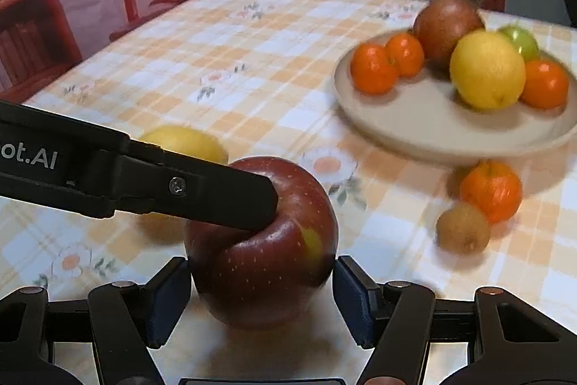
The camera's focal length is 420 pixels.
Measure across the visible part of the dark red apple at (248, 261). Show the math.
Actual span ~ 5.6 cm
Endpoints: (212, 310), (313, 176)
Apparent span = sqrt((313 - 212)**2 + (310 - 176)**2) = 168 px
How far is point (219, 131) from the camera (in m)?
0.327
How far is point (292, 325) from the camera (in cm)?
19.0
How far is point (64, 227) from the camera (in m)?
0.275
